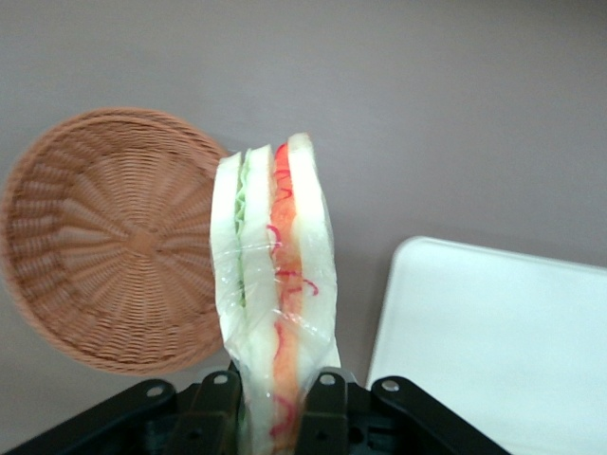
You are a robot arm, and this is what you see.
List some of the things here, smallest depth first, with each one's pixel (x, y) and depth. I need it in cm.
1. brown wicker basket: [104, 226]; 43.5 cm
2. white plastic tray: [515, 345]; 46.0 cm

